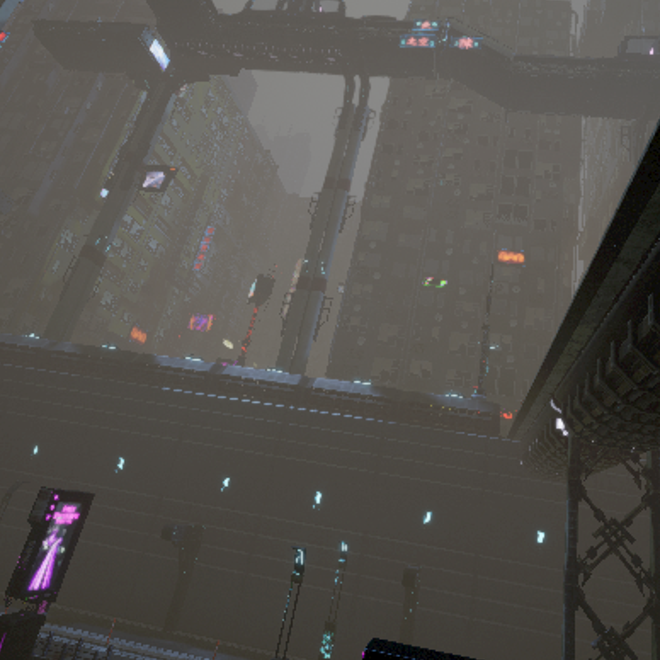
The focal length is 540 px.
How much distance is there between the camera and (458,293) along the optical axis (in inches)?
1808

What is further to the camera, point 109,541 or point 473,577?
point 109,541

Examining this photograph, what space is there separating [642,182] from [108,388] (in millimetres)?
35501

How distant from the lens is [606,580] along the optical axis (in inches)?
1080

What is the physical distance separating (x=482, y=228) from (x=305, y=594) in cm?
3194

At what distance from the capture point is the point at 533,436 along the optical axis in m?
25.1

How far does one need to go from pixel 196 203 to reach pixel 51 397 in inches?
1758

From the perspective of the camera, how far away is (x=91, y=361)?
38789mm

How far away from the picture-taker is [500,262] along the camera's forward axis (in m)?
44.2

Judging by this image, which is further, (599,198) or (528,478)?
(599,198)

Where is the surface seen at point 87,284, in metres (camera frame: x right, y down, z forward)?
(-18.50, -3.88, 45.71)

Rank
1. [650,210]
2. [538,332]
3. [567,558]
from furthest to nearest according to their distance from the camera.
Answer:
[538,332]
[567,558]
[650,210]

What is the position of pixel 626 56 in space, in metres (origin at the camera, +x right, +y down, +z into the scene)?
(21.63, -19.89, 34.93)

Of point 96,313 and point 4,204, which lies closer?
point 4,204

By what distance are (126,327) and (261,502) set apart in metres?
45.9

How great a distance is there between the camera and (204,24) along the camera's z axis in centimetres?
4582

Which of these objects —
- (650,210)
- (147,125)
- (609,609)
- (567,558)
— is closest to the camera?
(650,210)

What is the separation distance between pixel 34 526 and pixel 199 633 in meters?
14.8

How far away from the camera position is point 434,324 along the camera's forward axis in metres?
44.0

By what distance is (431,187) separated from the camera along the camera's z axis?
49239 millimetres

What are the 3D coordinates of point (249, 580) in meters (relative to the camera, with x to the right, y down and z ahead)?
(-3.92, 12.98, 31.64)

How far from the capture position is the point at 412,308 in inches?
1766

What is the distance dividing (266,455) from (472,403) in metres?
12.4
